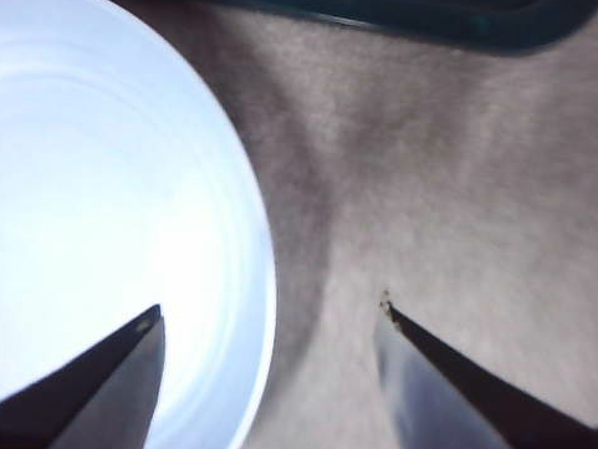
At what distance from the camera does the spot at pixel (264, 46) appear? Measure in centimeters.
around 18.6 cm

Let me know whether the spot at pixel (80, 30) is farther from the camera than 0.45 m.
nope

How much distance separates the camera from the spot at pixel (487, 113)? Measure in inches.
around 6.8 in

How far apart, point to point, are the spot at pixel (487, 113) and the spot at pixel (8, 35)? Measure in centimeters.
around 16.8 cm

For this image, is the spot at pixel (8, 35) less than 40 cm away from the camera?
yep

